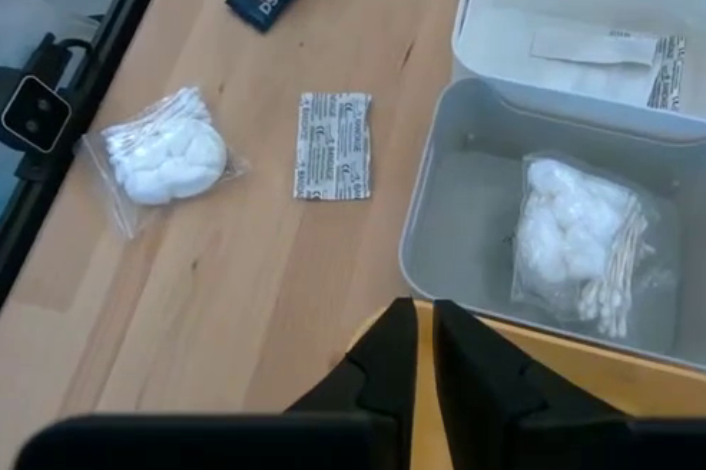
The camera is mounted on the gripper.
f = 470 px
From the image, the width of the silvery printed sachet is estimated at 56 mm.
